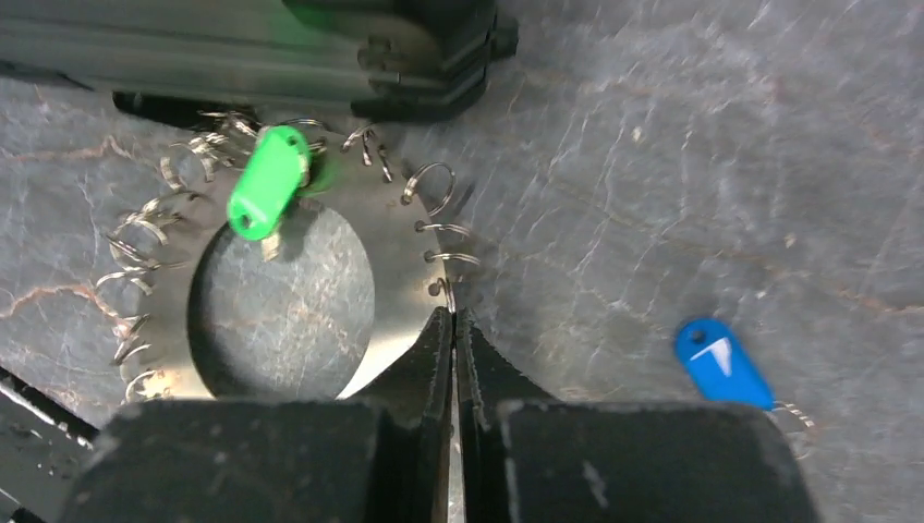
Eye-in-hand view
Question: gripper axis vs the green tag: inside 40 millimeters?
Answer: Nope.

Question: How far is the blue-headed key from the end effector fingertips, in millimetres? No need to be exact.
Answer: 105 millimeters.

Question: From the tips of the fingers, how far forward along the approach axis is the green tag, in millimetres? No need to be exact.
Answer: 54 millimeters.

